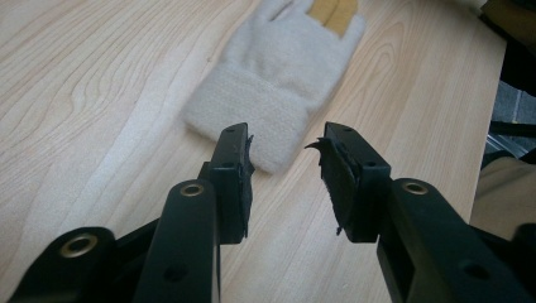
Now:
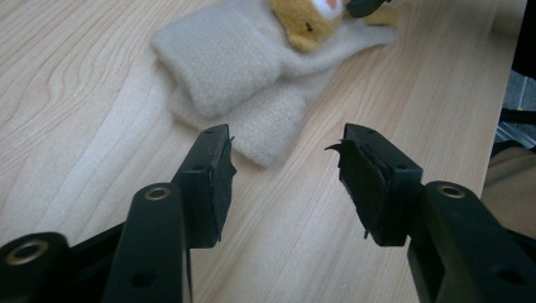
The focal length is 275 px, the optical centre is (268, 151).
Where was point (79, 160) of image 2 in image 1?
[98, 167]
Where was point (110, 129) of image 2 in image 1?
[127, 138]
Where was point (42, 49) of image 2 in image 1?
[66, 65]
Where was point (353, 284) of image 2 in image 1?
[354, 284]
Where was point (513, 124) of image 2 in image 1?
[509, 136]
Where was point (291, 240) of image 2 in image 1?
[295, 242]
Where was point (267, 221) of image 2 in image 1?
[272, 224]
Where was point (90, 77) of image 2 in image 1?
[109, 90]
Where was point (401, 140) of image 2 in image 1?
[397, 149]
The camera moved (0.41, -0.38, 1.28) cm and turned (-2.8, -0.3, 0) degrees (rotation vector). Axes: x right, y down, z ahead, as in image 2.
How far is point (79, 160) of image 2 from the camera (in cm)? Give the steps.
In image 1: (98, 167)
Lens distortion: small
Without the rotation = (98, 167) rotated by (2.8, 0.3, 0) degrees = (100, 154)
Shift in x = 100 - 79 = 21 px
Pixels from centre = 100 - 268 = -168 px
Depth = (focal length × move right - pixels from centre × move ahead) / shift = (275 × 0.41 - (-168) × 1.28) / 21 = (112.75 - (-215.04)) / 21 = 327.79 / 21 = 15.6 cm
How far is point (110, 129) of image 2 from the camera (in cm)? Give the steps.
In image 1: (127, 138)
Lens distortion: small
Without the rotation = (127, 138) rotated by (2.8, 0.3, 0) degrees = (128, 125)
Shift in x = 128 - 110 = 18 px
Pixels from centre = 128 - 268 = -140 px
Depth = (focal length × move right - pixels from centre × move ahead) / shift = (275 × 0.41 - (-140) × 1.28) / 18 = (112.75 - (-179.2)) / 18 = 291.95 / 18 = 16.2 cm
